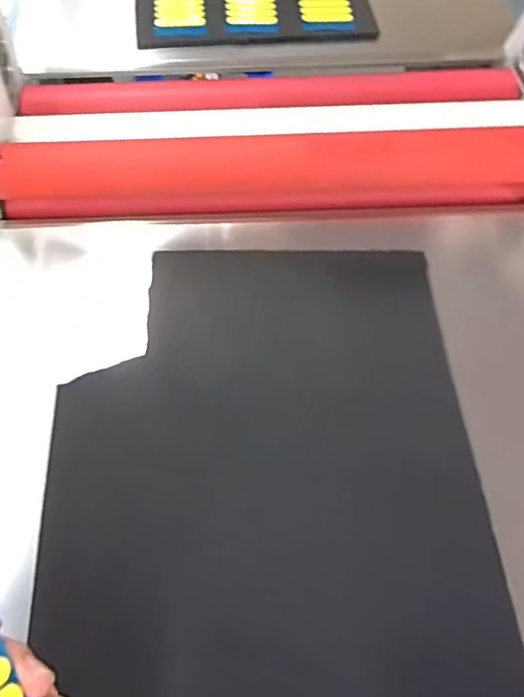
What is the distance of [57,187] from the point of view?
1.490ft

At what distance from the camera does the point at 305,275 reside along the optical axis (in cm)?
43.0

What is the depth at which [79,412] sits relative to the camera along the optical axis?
41.8 centimetres

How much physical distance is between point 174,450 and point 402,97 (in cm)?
41.2

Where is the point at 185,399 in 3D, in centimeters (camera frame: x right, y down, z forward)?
(-5.9, 2.8, 42.5)

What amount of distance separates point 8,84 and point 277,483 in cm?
43.0

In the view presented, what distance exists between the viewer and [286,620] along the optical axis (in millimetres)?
397

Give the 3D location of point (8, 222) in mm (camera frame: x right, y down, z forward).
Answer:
(-235, -118, 477)

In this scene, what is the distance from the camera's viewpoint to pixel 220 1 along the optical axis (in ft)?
1.837

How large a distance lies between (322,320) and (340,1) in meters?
0.409

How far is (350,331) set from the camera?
414 mm

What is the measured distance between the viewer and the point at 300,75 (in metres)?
0.547

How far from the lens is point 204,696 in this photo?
39.2 centimetres

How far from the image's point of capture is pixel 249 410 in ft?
1.377

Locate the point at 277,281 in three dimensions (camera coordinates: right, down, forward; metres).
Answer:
(0.009, -0.058, 0.433)
